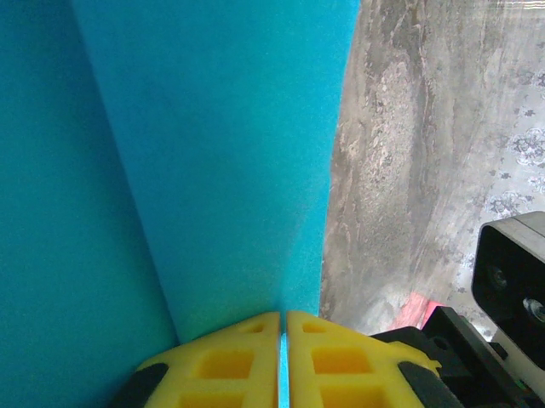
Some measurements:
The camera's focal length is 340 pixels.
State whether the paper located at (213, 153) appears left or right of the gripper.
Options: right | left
left
